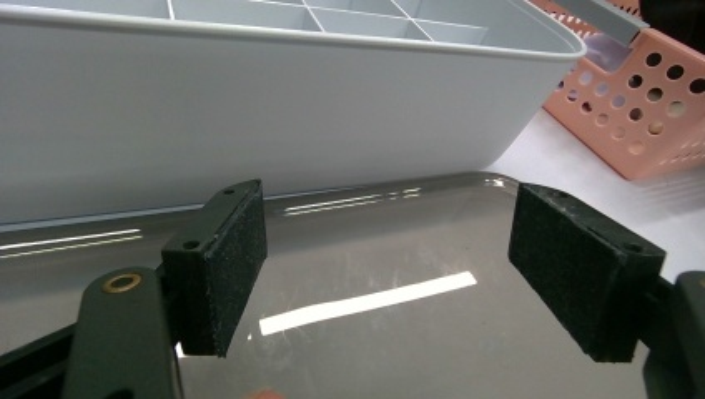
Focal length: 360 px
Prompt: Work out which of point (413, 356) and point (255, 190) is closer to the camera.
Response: Point (255, 190)

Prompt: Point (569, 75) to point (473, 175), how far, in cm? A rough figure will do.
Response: 15 centimeters

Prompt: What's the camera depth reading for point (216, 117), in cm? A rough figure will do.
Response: 12 centimeters

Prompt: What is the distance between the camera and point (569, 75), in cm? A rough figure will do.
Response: 28 centimeters

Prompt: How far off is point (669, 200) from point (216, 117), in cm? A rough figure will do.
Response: 30 centimeters

